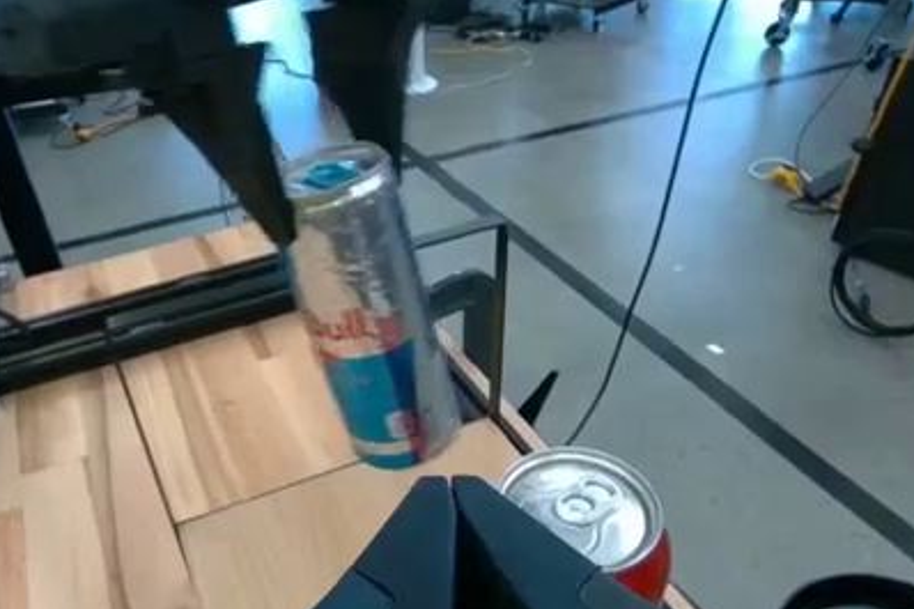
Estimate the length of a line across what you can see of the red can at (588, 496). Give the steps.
Physical span ≈ 5.6 cm
Opposite edges: (532, 455), (670, 557)
Span in the image = √((670 - 532)² + (557 - 455)²) = 172 px
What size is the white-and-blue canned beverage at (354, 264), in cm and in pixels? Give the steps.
Physical span ≈ 13.9 cm
Opposite edges: (323, 149), (408, 464)
Span in the image = √((408 - 323)² + (464 - 149)²) = 326 px
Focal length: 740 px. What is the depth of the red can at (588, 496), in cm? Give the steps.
Depth = focal length × physical span / span in the image = 740 × 5.6 / 172 = 24.1 cm
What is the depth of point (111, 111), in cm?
367.2
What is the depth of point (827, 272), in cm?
219.7
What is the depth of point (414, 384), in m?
0.31
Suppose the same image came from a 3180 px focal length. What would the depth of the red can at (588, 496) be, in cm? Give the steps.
Depth = focal length × physical span / span in the image = 3180 × 5.6 / 172 = 103.5 cm
